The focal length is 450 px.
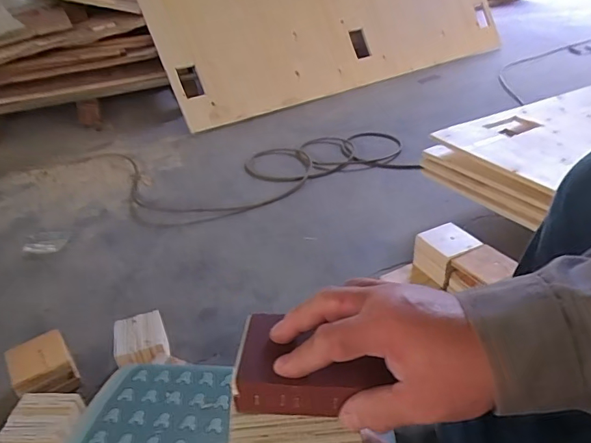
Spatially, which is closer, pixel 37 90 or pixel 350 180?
pixel 350 180

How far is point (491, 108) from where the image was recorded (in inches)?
79.93

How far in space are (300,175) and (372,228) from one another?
37.1 centimetres

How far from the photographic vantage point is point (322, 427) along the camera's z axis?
317 millimetres

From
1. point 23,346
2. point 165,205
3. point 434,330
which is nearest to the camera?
point 434,330

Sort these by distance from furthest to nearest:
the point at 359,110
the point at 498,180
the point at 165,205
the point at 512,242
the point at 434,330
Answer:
1. the point at 359,110
2. the point at 165,205
3. the point at 512,242
4. the point at 498,180
5. the point at 434,330

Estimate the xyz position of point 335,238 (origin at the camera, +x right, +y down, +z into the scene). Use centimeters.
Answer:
(10.6, 4.6, 120.2)

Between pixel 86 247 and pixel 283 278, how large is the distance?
577 mm

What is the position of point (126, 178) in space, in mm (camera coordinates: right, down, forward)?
(-592, -149, 1572)

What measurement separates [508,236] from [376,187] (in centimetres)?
40.5

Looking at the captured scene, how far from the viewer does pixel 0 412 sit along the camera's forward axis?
0.780m

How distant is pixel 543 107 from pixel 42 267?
4.843 feet

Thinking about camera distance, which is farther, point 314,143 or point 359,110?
point 359,110

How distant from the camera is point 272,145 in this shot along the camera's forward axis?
169.8 centimetres

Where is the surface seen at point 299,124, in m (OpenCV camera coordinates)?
(0.016, -0.400, 1.844)

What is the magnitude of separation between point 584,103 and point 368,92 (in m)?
1.017

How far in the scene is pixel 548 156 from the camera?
1062 millimetres

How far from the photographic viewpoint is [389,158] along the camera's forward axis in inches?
61.21

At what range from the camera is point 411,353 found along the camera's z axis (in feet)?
0.877

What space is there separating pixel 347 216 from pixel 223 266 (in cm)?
39.1

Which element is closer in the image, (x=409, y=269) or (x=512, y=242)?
(x=409, y=269)

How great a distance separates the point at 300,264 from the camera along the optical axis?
1.108 metres

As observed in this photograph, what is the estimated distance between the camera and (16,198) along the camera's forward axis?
1487 millimetres
